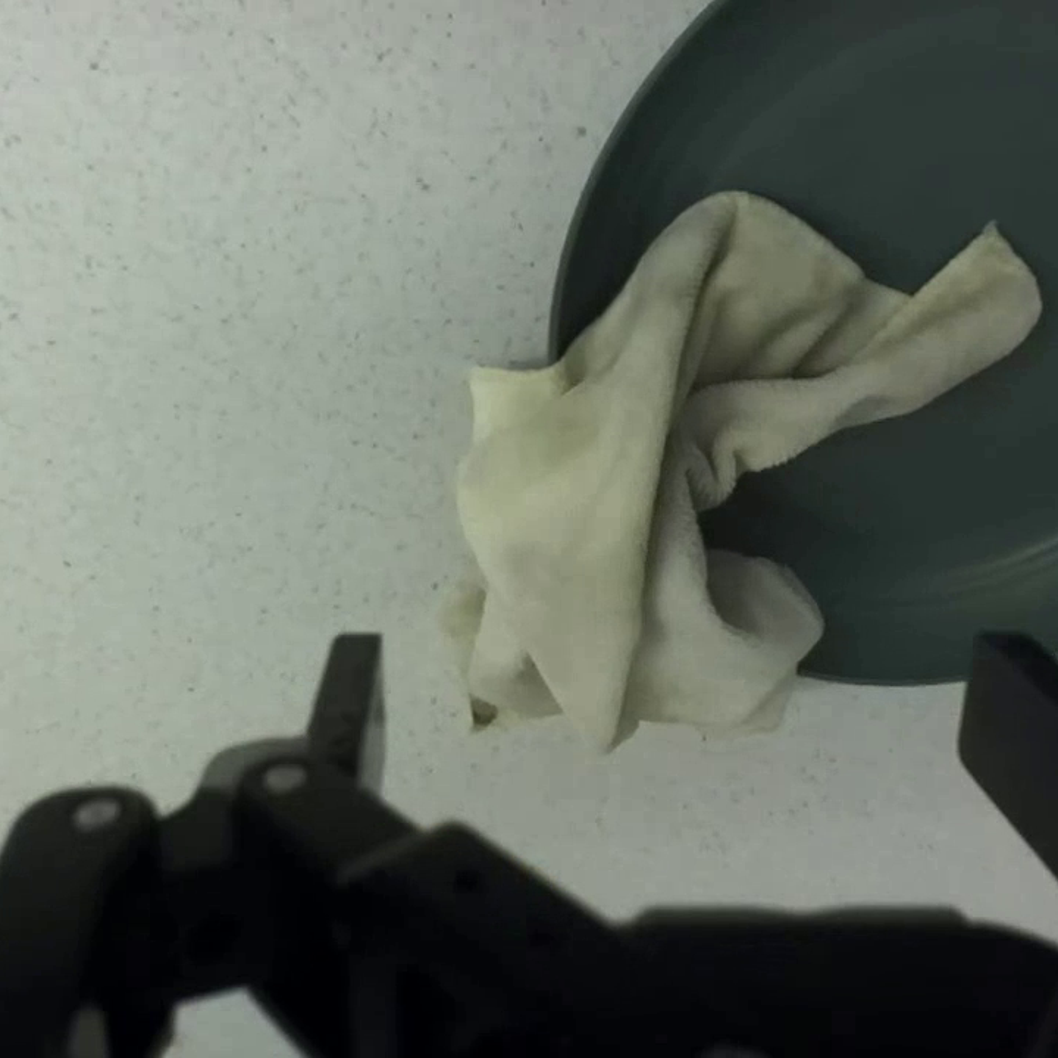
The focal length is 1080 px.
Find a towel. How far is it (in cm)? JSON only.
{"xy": [597, 516], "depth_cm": 29.0}
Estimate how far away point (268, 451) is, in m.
0.37
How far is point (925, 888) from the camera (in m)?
0.47
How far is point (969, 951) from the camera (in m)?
0.09
